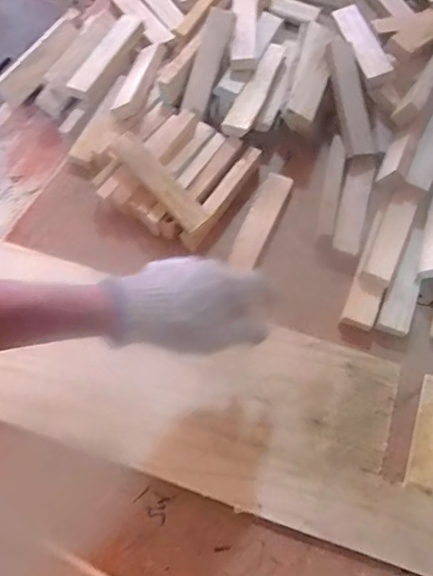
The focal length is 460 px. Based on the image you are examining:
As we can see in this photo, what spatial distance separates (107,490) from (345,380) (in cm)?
28.5

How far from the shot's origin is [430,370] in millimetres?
532

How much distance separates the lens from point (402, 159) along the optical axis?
1.878ft

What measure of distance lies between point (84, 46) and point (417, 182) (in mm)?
513

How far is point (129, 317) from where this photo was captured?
1.112ft

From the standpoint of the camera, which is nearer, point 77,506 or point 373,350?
point 77,506

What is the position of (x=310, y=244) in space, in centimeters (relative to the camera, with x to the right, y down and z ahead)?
(11.8, -5.4, 58.0)

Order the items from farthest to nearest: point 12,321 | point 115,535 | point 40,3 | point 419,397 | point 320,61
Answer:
point 40,3, point 320,61, point 419,397, point 115,535, point 12,321

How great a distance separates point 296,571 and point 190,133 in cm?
52.6

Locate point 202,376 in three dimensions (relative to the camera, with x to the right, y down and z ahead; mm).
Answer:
(-15, 100, 517)

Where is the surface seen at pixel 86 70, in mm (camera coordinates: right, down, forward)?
(-184, -309, 654)

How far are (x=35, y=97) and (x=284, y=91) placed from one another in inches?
13.66

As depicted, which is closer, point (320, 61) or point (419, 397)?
point (419, 397)

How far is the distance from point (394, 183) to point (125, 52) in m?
0.432

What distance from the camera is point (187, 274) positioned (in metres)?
0.381

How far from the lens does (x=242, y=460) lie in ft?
1.615

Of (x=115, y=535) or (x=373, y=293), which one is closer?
(x=115, y=535)

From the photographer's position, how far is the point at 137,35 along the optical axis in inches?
27.21

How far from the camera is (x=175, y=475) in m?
0.491

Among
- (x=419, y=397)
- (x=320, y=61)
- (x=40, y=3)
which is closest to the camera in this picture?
(x=419, y=397)

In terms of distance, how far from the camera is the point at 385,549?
46.3cm

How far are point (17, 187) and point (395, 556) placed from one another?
0.641 m

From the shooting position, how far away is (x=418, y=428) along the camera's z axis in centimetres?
50.3
